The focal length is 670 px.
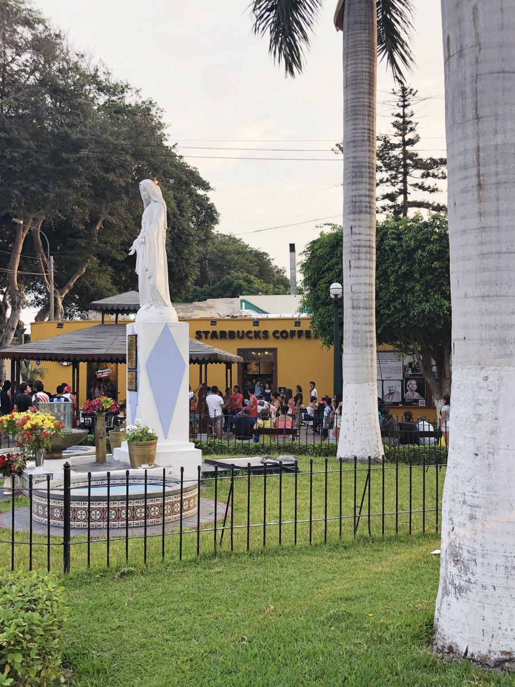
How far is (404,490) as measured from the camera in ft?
33.3

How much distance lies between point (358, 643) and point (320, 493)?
5.88 meters

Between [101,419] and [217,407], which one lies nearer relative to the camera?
[101,419]

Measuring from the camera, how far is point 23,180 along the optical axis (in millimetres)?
26344

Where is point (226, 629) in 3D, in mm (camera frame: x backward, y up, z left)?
(-4746, -2012, 220)

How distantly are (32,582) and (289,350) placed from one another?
22370mm

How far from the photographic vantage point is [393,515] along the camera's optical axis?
27.9ft

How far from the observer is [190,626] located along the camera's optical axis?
190 inches

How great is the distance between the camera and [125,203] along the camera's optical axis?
30.3 metres

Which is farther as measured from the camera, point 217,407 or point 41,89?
point 41,89

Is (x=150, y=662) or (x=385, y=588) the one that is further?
(x=385, y=588)

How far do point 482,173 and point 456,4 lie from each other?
3.64ft

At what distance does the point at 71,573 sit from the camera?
6.13m

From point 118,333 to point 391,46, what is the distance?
1030 centimetres

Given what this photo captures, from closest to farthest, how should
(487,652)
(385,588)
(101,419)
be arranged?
(487,652)
(385,588)
(101,419)

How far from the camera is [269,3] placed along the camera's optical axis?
44.8 ft

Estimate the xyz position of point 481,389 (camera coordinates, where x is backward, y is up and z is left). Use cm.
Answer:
(-410, -28, -136)

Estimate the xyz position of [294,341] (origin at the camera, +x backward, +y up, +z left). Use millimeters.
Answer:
(-26109, 78, -1430)

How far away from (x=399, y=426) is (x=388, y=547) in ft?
28.4

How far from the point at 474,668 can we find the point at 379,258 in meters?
17.8

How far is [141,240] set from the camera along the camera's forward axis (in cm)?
1173

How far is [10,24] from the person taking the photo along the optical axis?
26766 millimetres

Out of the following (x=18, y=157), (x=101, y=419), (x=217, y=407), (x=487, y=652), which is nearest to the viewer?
(x=487, y=652)
